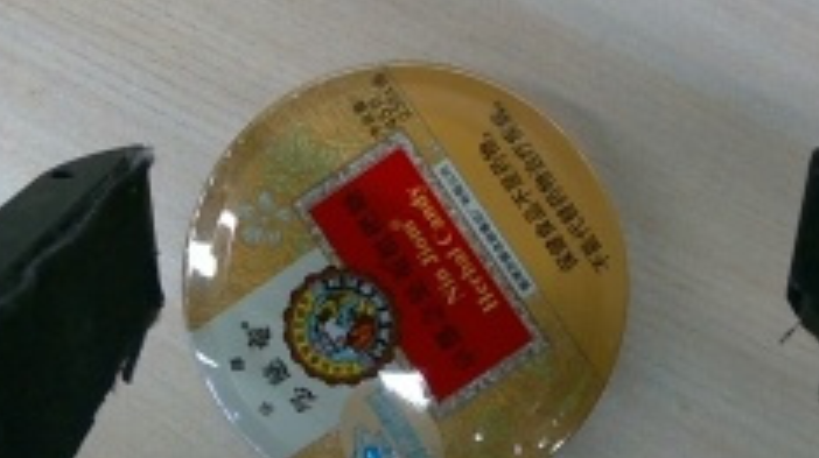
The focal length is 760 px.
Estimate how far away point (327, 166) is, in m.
0.123
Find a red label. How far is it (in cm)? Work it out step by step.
Location: (404, 288)
Edge pixels: (353, 176), (488, 372)
Size in the image = sqrt((488 - 353)^2 + (372 - 176)^2) = 238 px
Real size ≈ 3.8 cm
Depth = focal length * real size / size in the image = 760 * 3.8 / 238 = 12.1 cm
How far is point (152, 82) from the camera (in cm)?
14.7
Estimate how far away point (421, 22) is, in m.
0.145
